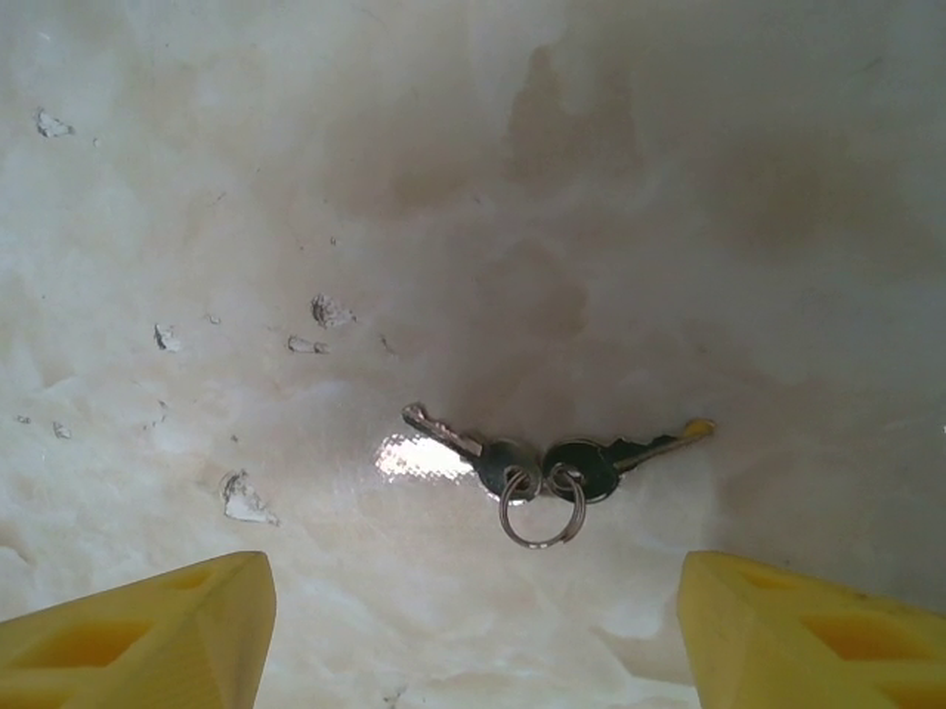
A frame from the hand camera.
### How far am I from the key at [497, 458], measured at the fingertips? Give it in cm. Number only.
2.4

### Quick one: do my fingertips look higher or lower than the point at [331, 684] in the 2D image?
higher

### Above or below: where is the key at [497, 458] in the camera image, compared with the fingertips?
above

